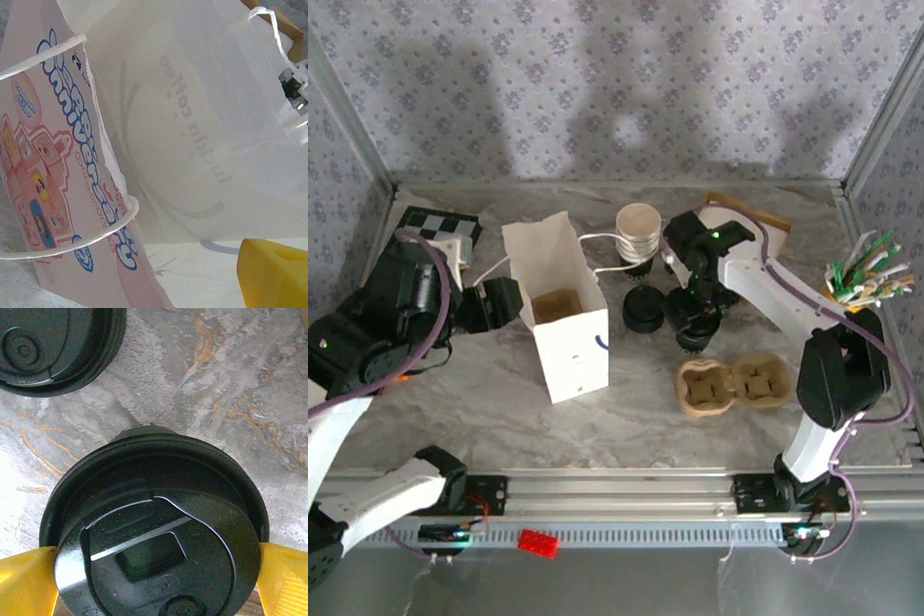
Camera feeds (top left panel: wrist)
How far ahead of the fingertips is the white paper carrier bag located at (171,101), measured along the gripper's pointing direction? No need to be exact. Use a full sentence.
To be level with the white paper carrier bag located at (171,101), the gripper must still advance 0.19 m.
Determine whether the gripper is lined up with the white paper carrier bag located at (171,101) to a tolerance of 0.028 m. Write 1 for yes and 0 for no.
0
